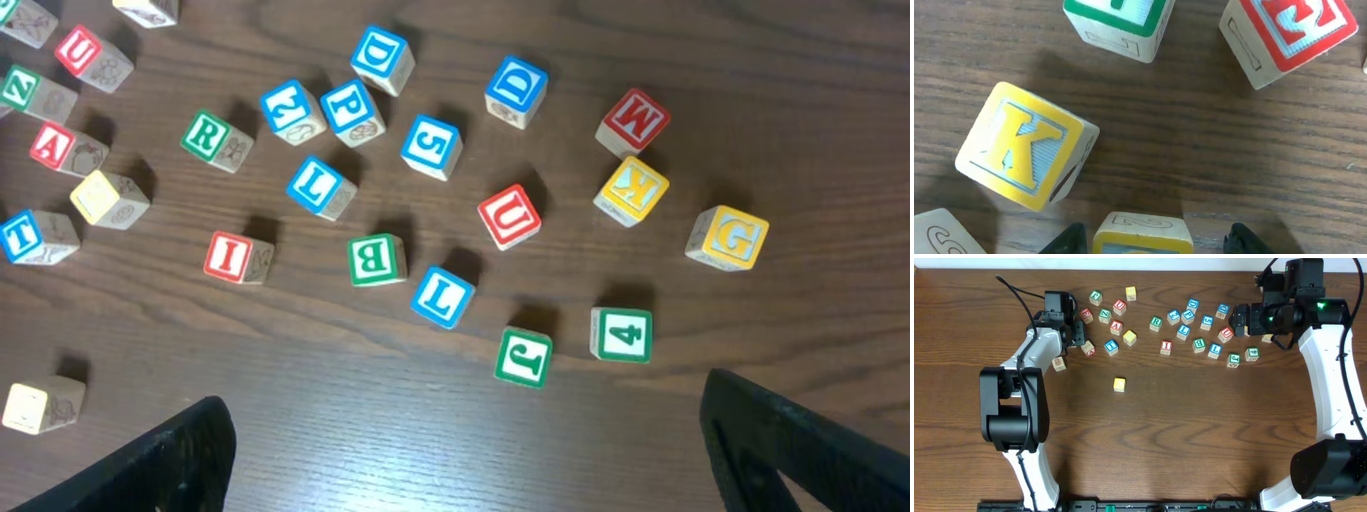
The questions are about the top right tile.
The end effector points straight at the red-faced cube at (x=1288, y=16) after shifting 4.3 cm to the right and 5.9 cm up.
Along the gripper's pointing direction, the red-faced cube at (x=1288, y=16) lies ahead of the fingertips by 3.4 cm.
